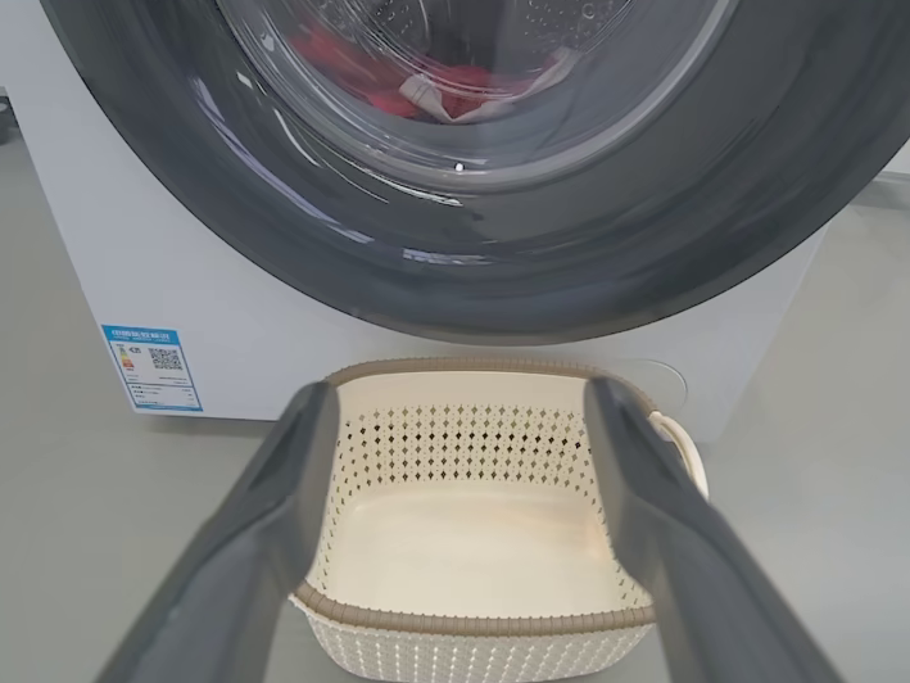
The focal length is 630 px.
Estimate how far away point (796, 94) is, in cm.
34.6
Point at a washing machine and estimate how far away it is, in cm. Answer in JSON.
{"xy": [470, 93], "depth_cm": 44.1}
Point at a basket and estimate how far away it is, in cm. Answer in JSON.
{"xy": [465, 591], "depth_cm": 50.8}
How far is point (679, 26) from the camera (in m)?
0.377
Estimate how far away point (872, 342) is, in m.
0.815
